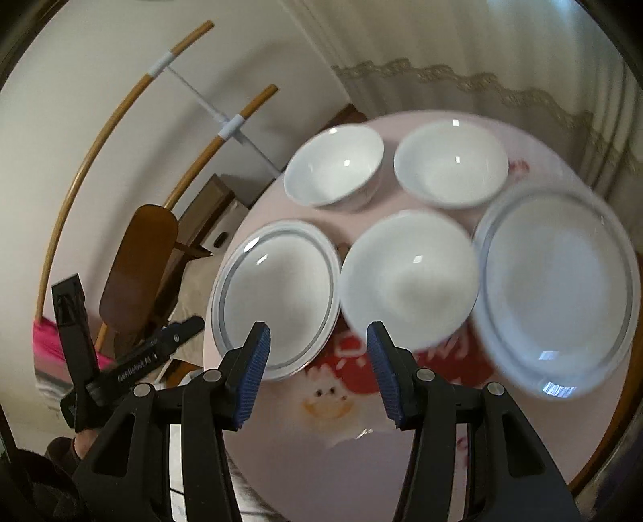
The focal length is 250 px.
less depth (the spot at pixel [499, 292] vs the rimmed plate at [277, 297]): The spot at pixel [499, 292]
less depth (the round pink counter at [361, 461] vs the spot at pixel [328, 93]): The round pink counter at [361, 461]
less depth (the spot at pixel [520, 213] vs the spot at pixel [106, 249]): The spot at pixel [520, 213]
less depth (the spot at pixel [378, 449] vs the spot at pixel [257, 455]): The spot at pixel [378, 449]
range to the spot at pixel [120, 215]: 106.1 centimetres
